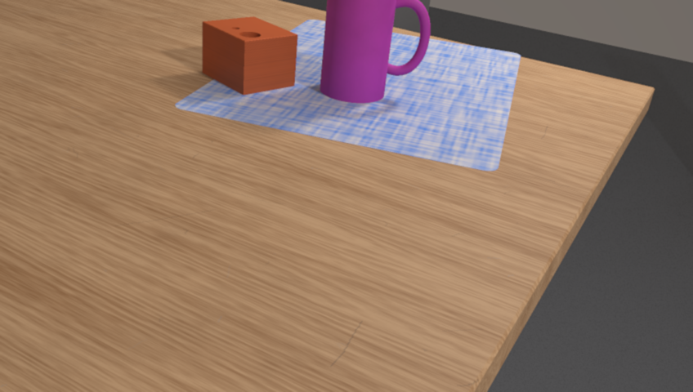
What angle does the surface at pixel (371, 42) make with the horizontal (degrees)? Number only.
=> 90
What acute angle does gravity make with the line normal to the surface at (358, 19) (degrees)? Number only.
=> 90
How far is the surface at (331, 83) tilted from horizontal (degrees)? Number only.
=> 90
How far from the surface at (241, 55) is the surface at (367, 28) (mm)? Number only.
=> 119
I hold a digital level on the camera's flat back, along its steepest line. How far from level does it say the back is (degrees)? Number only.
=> 63
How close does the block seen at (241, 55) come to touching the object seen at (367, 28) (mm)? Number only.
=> 25
